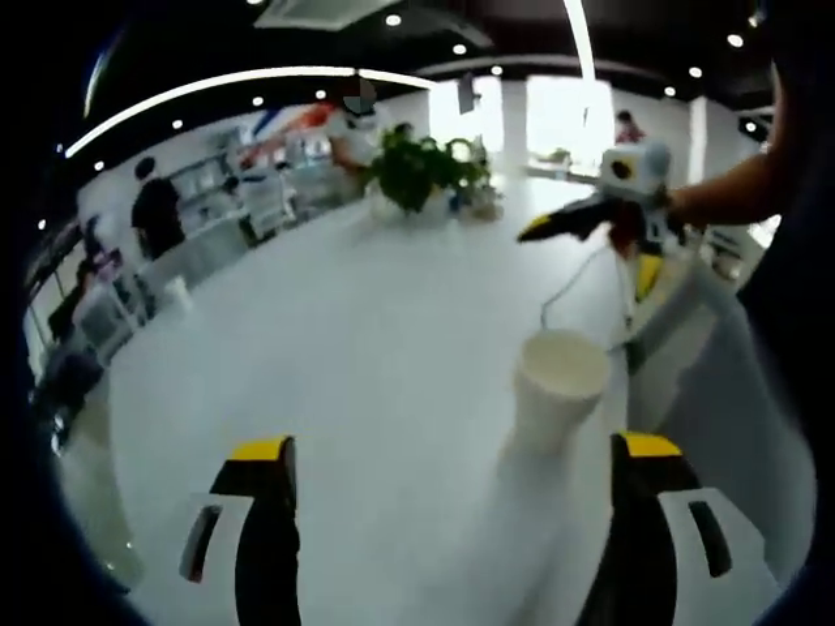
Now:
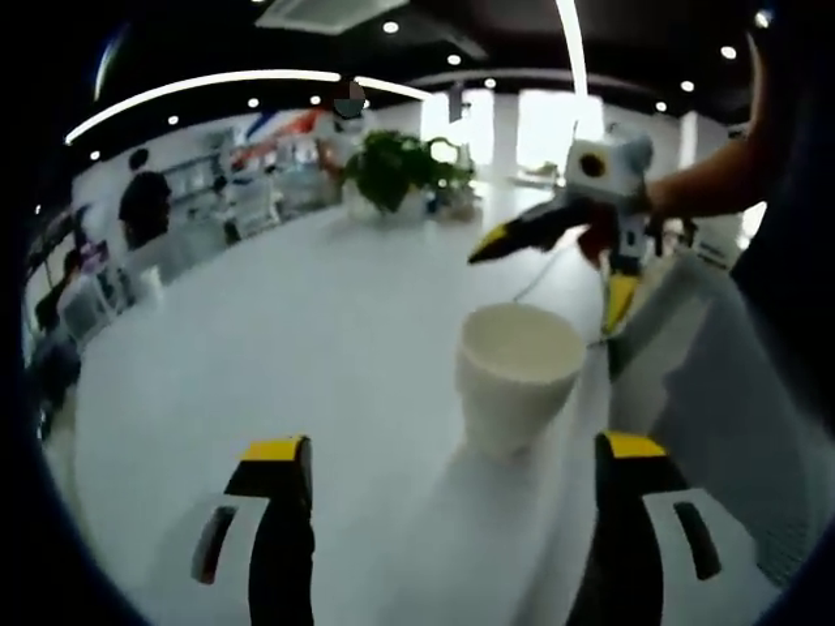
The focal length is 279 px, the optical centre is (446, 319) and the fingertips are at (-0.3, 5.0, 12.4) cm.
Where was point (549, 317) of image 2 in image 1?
[579, 343]
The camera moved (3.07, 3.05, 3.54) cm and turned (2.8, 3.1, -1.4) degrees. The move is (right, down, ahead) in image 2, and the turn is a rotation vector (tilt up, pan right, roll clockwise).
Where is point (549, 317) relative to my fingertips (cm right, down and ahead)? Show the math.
Same point in image 1: (579, 343)
Lens distortion: small
With the camera's turn undone = (579, 343) rotated by (-2.8, -3.1, 1.4) degrees = (561, 359)
Disparity in y = 359 - 317 = 42 px
Pixels from centre = 359 - 319 = 40 px
Depth = (focal length * move down - pixels from centre * move ahead) / disparity = (279 * 3.05 - 40 * 3.54) / 42 = (850.95 - 141.6) / 42 = 709.35 / 42 = 16.9 cm
Right of the camera ≈ 6.6 cm
Down from the camera ≈ -0.2 cm
Offset = (right, down, depth) - fingertips = (6.6, -0.2, 16.9) - (-0.3, 5.0, 12.4) = (6.9, -5.2, 4.5) cm
Between the fingers? no
